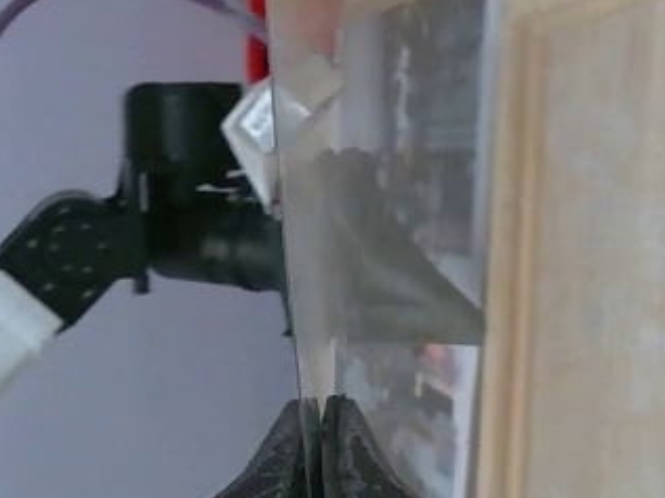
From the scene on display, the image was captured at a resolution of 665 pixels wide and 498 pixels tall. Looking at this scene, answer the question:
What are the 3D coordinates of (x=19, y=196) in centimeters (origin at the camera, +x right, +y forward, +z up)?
(-30.4, 89.1, 5.0)

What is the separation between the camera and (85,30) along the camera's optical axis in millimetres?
914

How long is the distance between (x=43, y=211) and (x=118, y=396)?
41.7 centimetres

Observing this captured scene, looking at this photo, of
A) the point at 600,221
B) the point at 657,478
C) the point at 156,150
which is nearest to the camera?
the point at 657,478

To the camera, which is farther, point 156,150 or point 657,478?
point 156,150

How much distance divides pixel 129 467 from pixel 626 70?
675 millimetres

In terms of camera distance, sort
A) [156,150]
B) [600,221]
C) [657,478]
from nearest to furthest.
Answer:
1. [657,478]
2. [600,221]
3. [156,150]

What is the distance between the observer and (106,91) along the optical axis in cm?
91.8

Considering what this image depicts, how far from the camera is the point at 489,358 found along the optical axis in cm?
50.6

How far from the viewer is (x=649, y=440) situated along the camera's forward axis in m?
0.39

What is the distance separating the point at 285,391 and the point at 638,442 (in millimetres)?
600

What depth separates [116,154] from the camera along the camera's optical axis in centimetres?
92.0

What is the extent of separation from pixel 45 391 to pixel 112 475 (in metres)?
0.11

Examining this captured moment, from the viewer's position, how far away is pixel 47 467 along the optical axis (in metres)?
0.89

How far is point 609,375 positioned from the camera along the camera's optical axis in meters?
0.41

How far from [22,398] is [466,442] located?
0.51 meters

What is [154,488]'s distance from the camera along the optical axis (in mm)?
919

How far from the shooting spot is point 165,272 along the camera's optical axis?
559 millimetres

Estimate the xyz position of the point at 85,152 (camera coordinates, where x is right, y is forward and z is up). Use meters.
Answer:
(-0.245, 0.910, 0.095)

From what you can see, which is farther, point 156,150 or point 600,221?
point 156,150

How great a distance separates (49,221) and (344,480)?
1.504ft

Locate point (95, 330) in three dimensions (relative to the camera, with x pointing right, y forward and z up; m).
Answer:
(-0.234, 0.900, -0.082)
